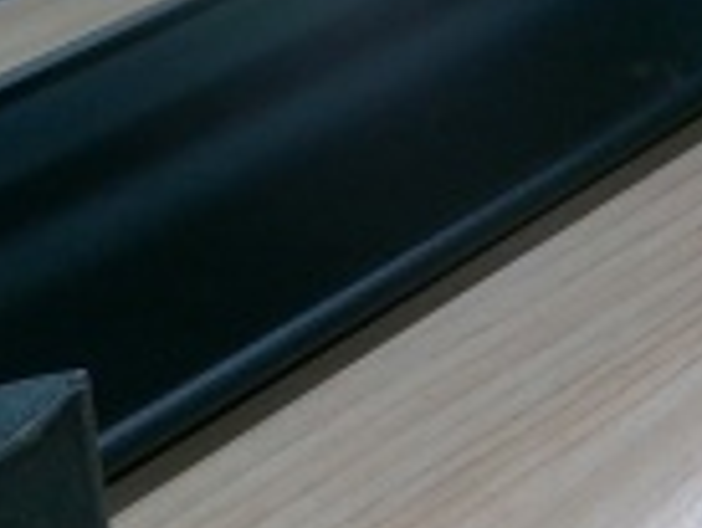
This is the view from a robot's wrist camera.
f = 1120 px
Could you estimate how far pixel (412, 130) is from the camera, in inches?
11 inches
What depth would a depth sensor at the camera report for pixel (453, 115), in inches?
11 inches
Pixel (74, 207) is how far from the camera, in inches?
12 inches
Could you figure out which of pixel (550, 94) and pixel (320, 422) is farther away?
pixel (550, 94)
Report the depth value at pixel (555, 474). In inches, please.
7 inches
